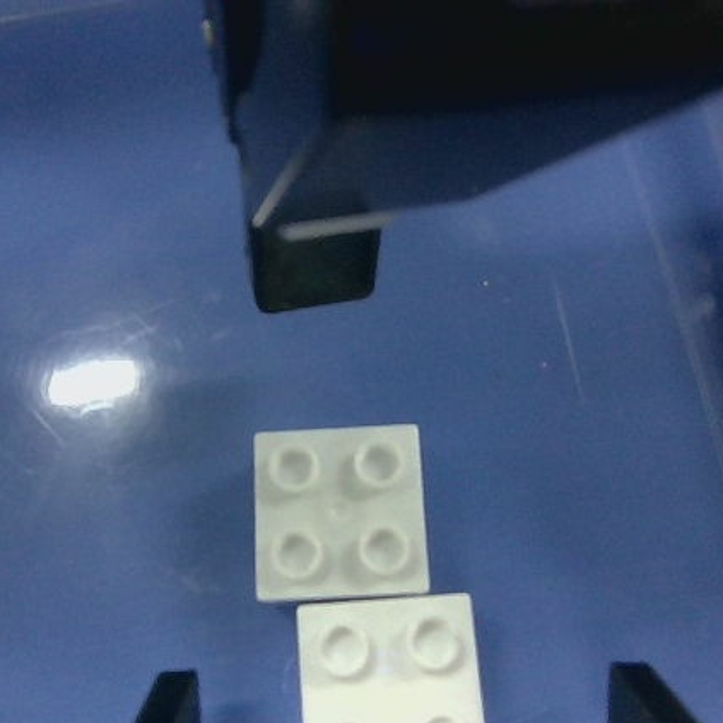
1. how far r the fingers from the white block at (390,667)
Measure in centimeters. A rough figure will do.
2
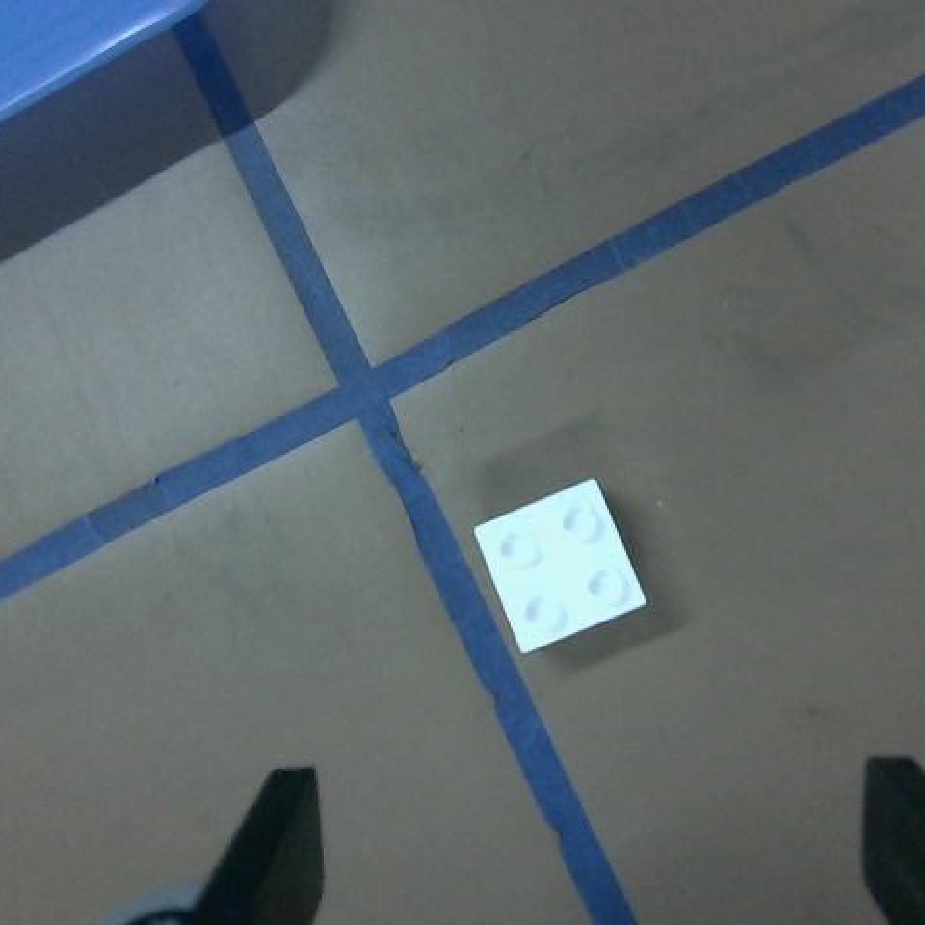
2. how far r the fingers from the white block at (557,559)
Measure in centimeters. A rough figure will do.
6
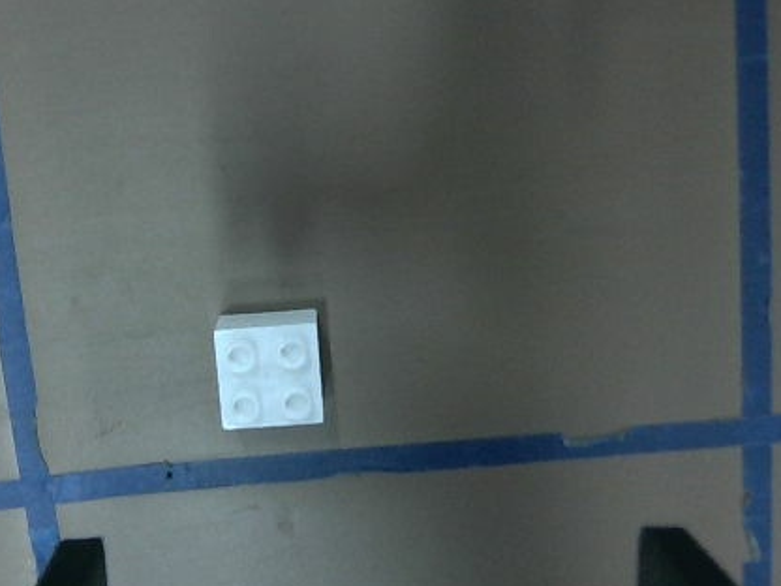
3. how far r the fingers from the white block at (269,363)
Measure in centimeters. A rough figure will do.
11
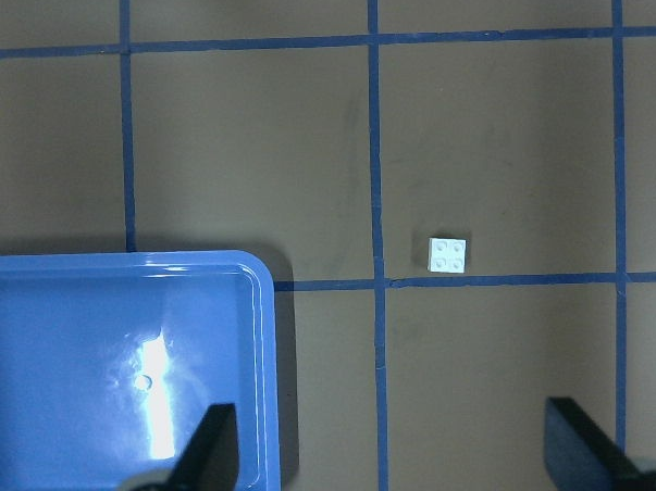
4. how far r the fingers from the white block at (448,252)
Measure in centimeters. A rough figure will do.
33
